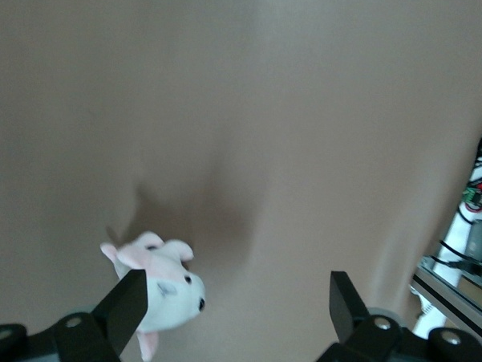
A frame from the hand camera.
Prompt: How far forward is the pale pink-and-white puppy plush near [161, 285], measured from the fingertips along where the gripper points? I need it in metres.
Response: 0.230 m

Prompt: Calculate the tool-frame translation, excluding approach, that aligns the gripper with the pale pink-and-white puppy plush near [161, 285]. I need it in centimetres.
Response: 11.7 cm left, 10.5 cm down

